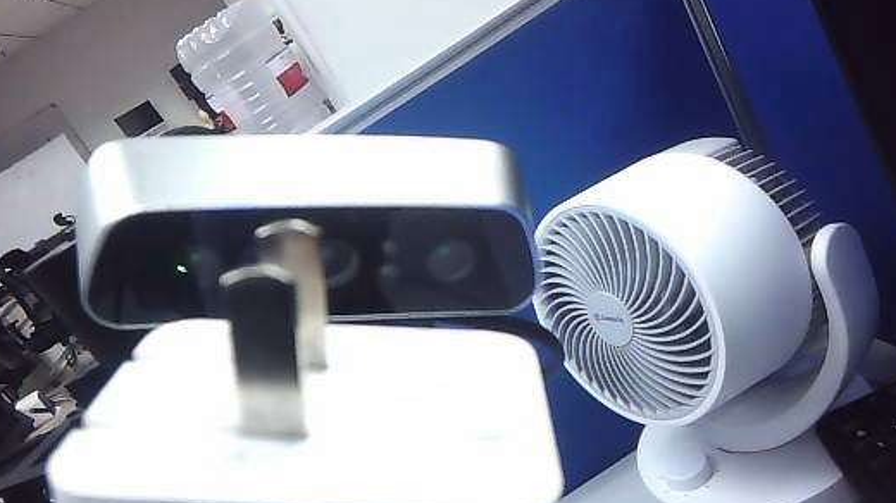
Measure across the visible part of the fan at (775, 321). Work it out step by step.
Actual size: about 20.1 cm
Edge pixels: (617, 411), (869, 268)
Size in pixels = sqrt((869 - 617)^2 + (411 - 268)^2) = 290 px
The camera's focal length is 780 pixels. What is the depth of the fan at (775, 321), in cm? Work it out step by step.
Distance = focal length * actual size / size in pixels = 780 * 20.1 / 290 = 54.1 cm
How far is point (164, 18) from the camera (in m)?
5.627
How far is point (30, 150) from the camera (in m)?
5.595
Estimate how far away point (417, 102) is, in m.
0.648
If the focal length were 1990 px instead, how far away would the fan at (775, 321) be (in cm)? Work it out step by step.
Distance = focal length * actual size / size in pixels = 1990 * 20.1 / 290 = 137.9 cm
